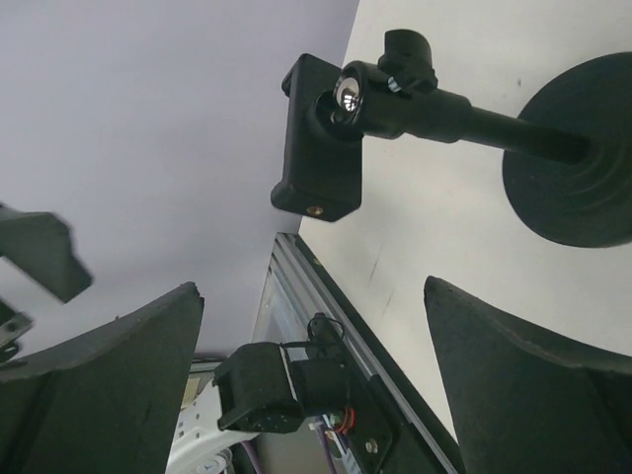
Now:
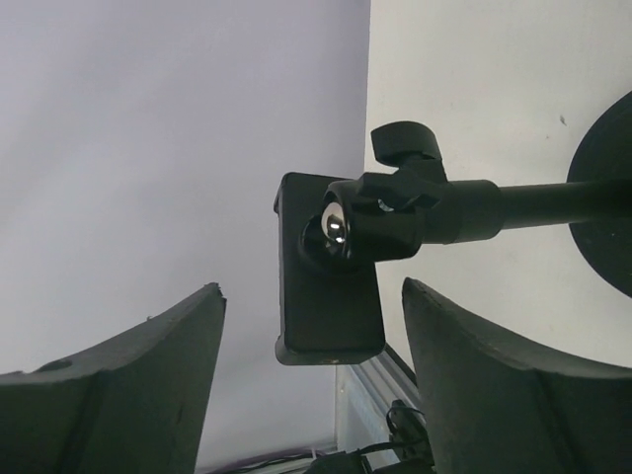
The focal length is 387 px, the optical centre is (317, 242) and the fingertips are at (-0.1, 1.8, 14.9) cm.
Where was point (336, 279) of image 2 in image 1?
[331, 147]
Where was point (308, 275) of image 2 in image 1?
[311, 137]
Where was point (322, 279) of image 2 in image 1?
[322, 143]
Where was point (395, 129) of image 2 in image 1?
[403, 36]
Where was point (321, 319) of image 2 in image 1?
[317, 173]
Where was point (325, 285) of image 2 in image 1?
[323, 149]
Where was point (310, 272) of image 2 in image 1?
[314, 134]
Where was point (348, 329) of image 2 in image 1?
[335, 185]
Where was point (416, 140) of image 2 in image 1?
[419, 48]
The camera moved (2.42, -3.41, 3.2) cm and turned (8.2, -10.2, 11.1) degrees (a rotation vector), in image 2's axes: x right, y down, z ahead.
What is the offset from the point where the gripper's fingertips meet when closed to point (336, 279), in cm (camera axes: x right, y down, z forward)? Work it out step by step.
Match in image 1: (331, 147)
Lens distortion: small
Without the rotation = (331, 147) rotated by (-8.2, 10.2, -11.1) degrees = (386, 195)
Disparity in y = 195 - 279 = -84 px
Pixels from centre = 195 - 242 = -47 px
Depth = (focal length * move down - pixels from centre * move ahead) / disparity = (387 * (-3.41) - (-47) * 3.2) / (-84) = (-1319.67 - (-150.4)) / (-84) = -1169.27 / (-84) = 13.9 cm
Right of the camera = (x - centre x) * depth / focal length = (336 - 317) * 13.9 / 387 = 0.7 cm
Down from the camera = (y - centre y) * depth / focal length = (279 - 242) * 13.9 / 387 = 1.3 cm
Offset = (right, down, depth) - fingertips = (0.7, 1.3, 13.9) - (-0.1, 1.8, 14.9) = (0.8, -0.5, -1.0) cm
Would the fingertips close on that exact spot? maybe
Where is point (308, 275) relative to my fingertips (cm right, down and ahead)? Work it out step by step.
Match in image 1: (311, 137)
Lens distortion: small
Without the rotation = (311, 137) rotated by (-8.2, 10.2, -11.1) degrees = (365, 190)
Disparity in y = 190 - 275 = -85 px
Pixels from centre = 190 - 242 = -52 px
Depth = (focal length * move down - pixels from centre * move ahead) / disparity = (387 * (-3.41) - (-52) * 3.2) / (-85) = (-1319.67 - (-166.4)) / (-85) = -1153.27 / (-85) = 13.6 cm
Right of the camera = (x - centre x) * depth / focal length = (308 - 317) * 13.6 / 387 = -0.3 cm
Down from the camera = (y - centre y) * depth / focal length = (275 - 242) * 13.6 / 387 = 1.2 cm
Offset = (right, down, depth) - fingertips = (-0.3, 1.2, 13.6) - (-0.1, 1.8, 14.9) = (-0.2, -0.6, -1.3) cm
Would the fingertips close on that exact spot? maybe
